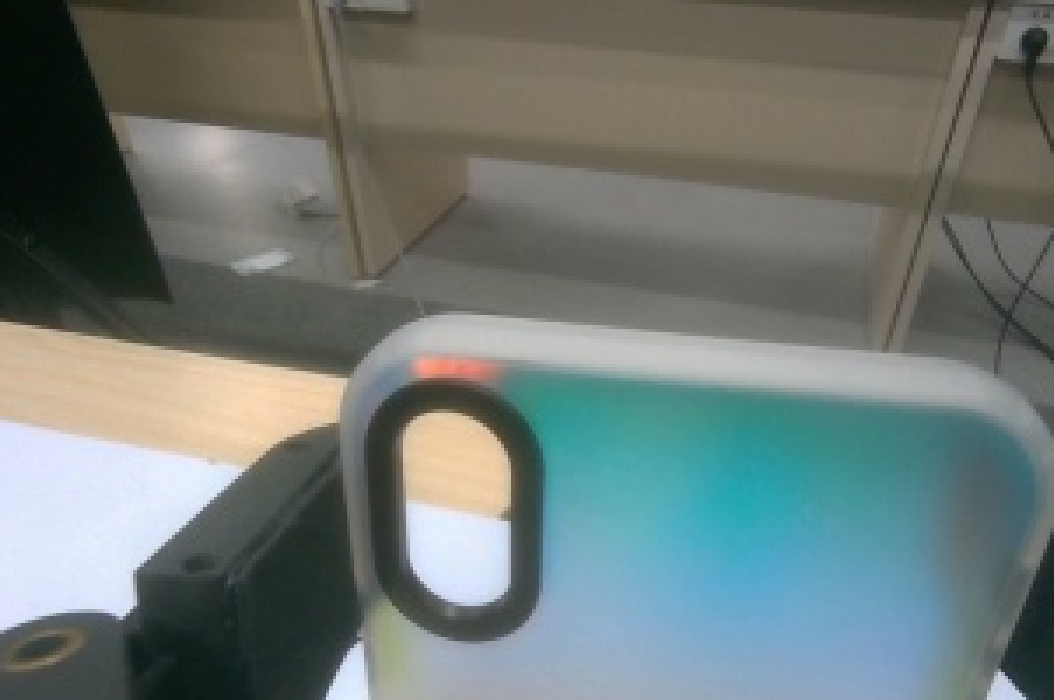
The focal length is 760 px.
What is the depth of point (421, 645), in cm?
8.3
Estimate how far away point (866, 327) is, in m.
1.679
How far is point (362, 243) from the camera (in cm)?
173.0
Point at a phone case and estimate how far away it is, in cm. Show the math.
Location: (719, 670)
Opposite edges: (358, 572), (1031, 572)
Apparent size = 1031 - 358 = 673 px
Actual size ~ 6.7 cm
Depth = focal length * actual size / apparent size = 760 * 6.7 / 673 = 7.6 cm
